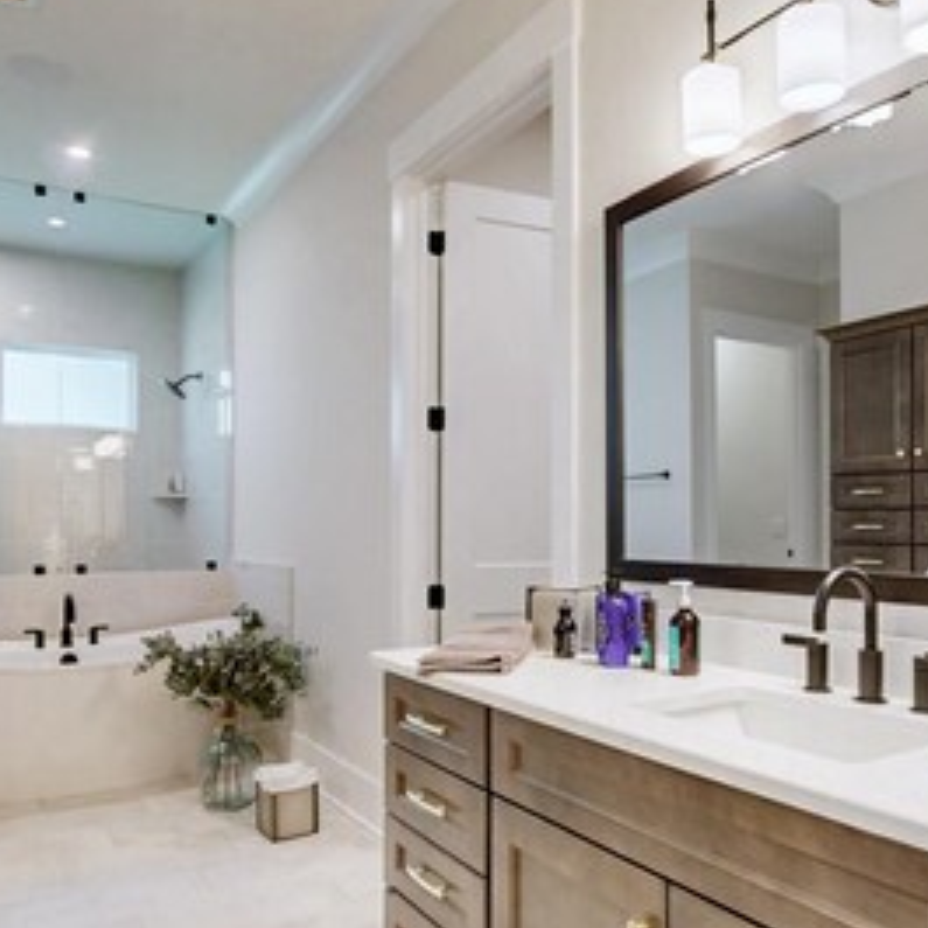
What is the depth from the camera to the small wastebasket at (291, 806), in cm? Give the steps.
Opposite edges: (287, 762), (287, 841)
Actual size across the line of sight ≈ 28.4 cm
Apparent size = 841 − 762 = 79 px
Focal length ≈ 930 px
Depth = focal length × actual size / apparent size = 930 × 28.4 / 79 = 334.3 cm
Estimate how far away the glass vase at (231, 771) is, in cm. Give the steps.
Opposite edges: (233, 722), (215, 811)
Actual size across the line of sight ≈ 35.9 cm
Apparent size = √((233 − 215)² + (811 − 722)²) = 91 px
Depth = focal length × actual size / apparent size = 930 × 35.9 / 91 = 366.9 cm
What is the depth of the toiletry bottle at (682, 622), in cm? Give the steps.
Opposite edges: (682, 580), (682, 676)
Actual size across the line of sight ≈ 19.0 cm
Apparent size = 676 − 580 = 96 px
Depth = focal length × actual size / apparent size = 930 × 19.0 / 96 = 184.1 cm
